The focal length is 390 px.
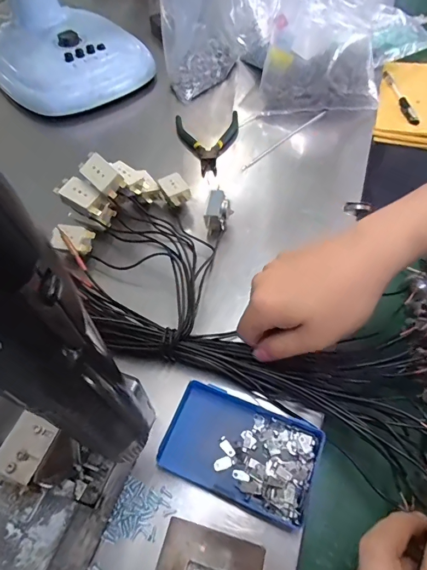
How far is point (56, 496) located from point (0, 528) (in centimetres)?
3.1

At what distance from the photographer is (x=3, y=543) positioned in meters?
0.206

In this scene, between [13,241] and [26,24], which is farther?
[26,24]

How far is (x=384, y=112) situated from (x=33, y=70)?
0.538 m

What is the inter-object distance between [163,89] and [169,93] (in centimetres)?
1.3

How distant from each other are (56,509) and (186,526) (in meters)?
0.087

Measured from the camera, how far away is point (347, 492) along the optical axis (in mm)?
304

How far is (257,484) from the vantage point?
28.2 centimetres

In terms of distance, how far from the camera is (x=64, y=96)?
0.569m

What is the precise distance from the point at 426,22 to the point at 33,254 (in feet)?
3.340

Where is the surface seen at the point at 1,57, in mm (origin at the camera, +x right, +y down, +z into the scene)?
(-347, -373, 634)

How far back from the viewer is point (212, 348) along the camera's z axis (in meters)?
0.338

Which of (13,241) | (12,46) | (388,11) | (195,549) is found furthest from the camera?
(388,11)

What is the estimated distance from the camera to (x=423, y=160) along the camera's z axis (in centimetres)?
53.8

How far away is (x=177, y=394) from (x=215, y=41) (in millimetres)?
641

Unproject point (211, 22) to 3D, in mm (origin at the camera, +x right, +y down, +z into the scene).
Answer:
(-3, -460, 679)

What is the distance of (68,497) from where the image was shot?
219 millimetres

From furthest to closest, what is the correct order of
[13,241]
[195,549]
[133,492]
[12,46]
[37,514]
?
[12,46], [133,492], [195,549], [37,514], [13,241]

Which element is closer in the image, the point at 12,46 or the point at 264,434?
the point at 264,434

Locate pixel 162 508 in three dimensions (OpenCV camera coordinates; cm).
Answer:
(-3.7, 16.2, 28.0)

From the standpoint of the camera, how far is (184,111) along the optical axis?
0.609 metres

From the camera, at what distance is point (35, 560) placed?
0.659ft

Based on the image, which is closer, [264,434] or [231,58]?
[264,434]
